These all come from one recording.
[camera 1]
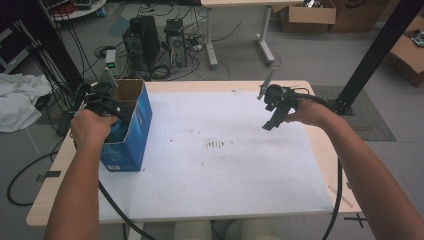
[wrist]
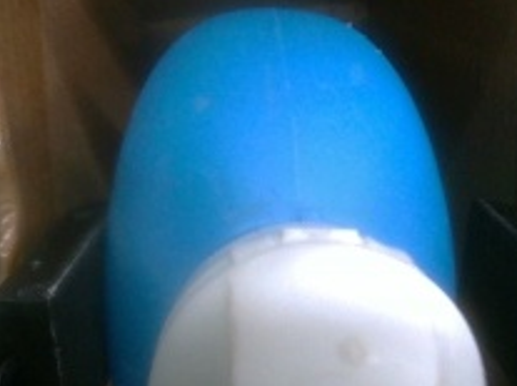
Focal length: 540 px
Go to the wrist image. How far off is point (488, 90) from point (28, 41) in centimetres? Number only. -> 9.5
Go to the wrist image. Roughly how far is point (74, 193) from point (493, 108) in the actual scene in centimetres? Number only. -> 9.1
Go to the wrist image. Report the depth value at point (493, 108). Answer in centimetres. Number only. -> 12.1
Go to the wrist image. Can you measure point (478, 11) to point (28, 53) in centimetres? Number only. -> 9.6
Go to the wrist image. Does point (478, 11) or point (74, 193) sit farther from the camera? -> point (478, 11)
